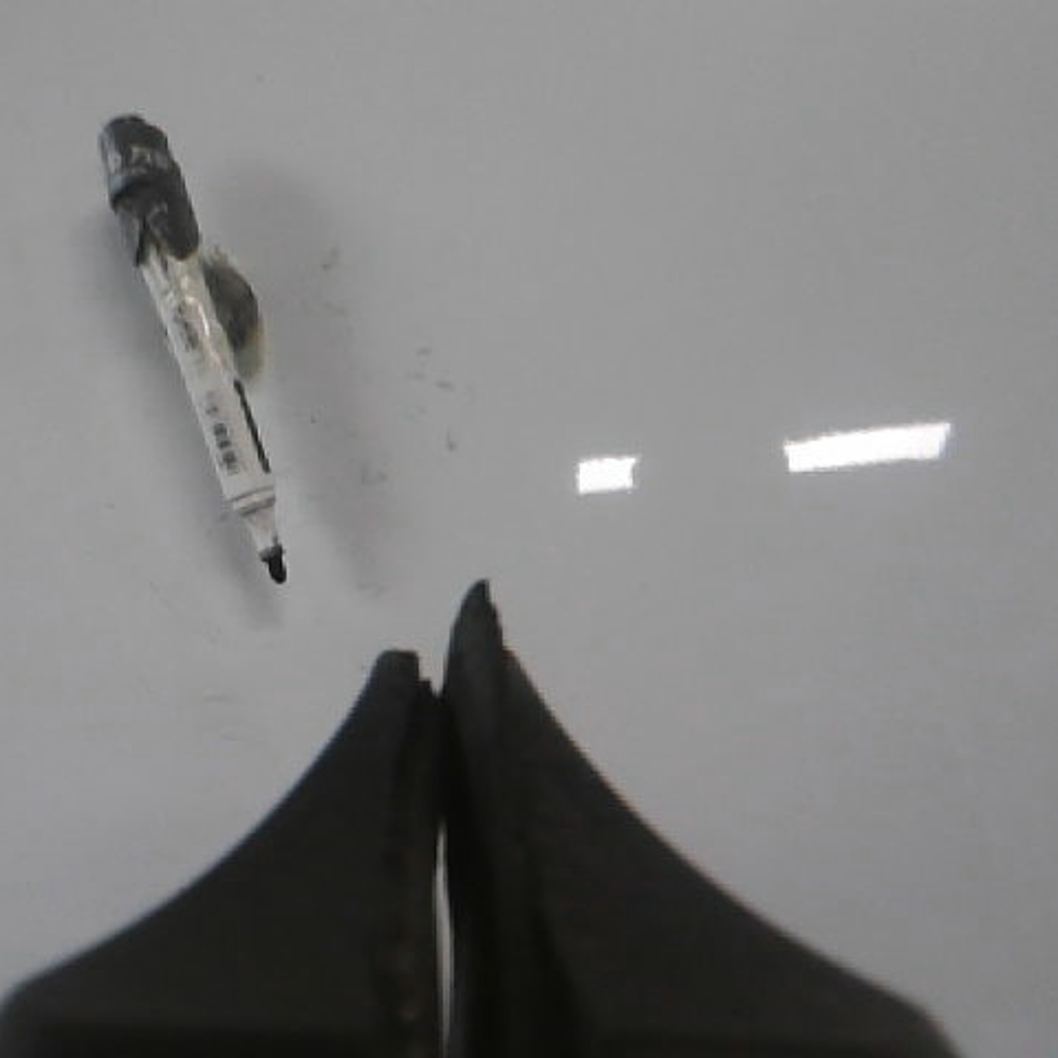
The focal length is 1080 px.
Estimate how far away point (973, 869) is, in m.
0.31
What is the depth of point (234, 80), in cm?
33.8
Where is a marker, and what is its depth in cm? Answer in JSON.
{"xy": [192, 331], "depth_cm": 30.8}
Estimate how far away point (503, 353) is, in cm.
32.9
